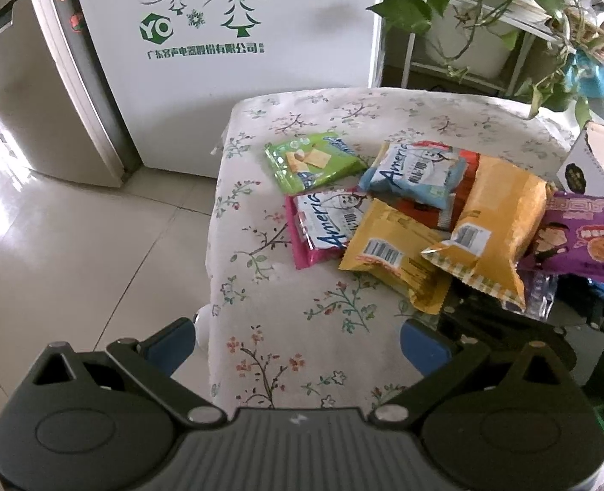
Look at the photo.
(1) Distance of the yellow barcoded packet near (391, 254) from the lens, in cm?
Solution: 21.0
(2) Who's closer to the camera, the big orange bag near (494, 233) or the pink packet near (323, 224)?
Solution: big orange bag
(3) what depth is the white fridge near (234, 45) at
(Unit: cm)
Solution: 38.4
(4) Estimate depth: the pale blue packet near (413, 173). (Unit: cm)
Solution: 24.0
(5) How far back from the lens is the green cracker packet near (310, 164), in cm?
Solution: 28.6
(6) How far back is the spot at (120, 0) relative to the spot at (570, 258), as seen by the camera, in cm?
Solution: 17.4
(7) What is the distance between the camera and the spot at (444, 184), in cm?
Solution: 22.6
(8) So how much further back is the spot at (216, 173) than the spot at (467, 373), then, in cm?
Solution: 58.0
